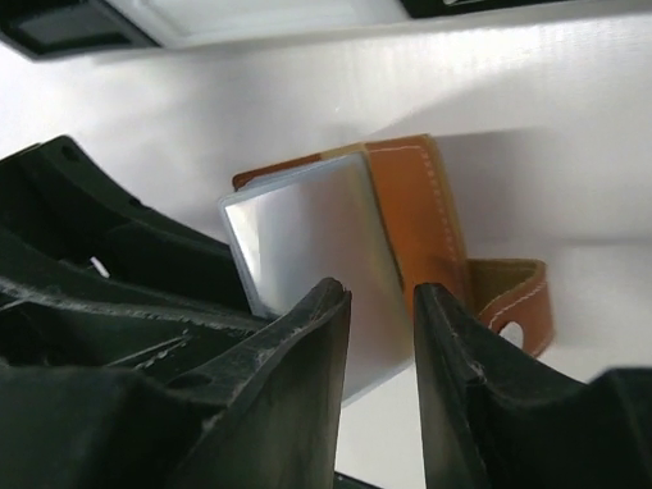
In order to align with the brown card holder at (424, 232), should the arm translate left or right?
right

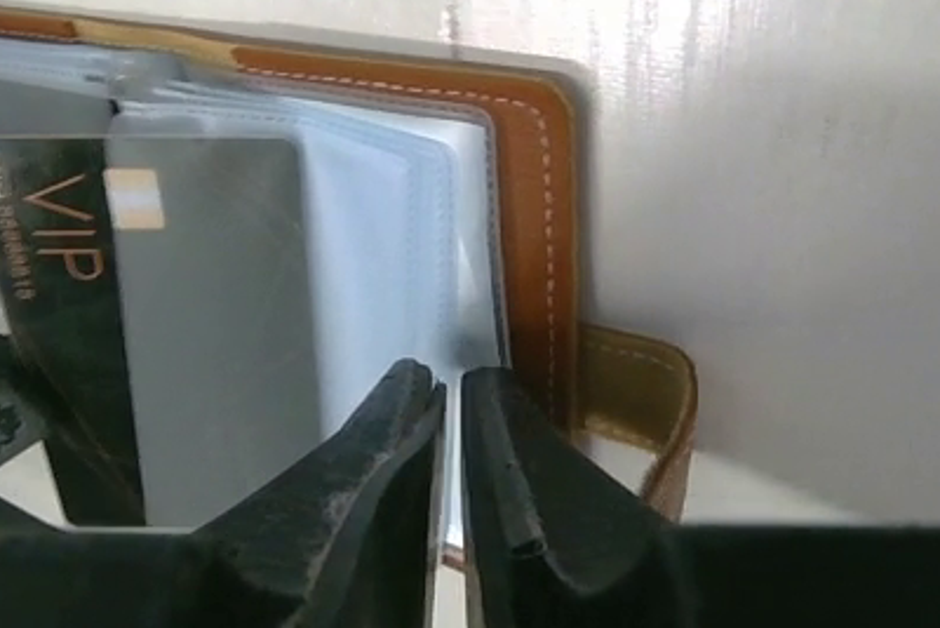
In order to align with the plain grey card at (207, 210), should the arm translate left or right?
left

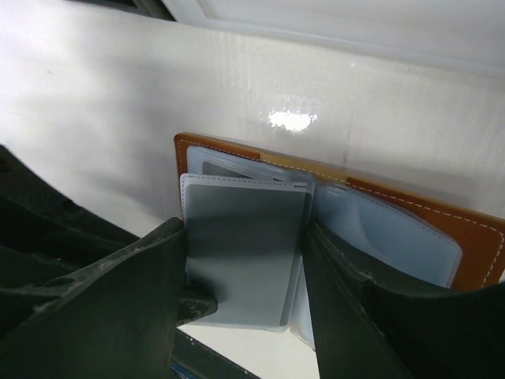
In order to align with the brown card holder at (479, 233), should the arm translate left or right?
right

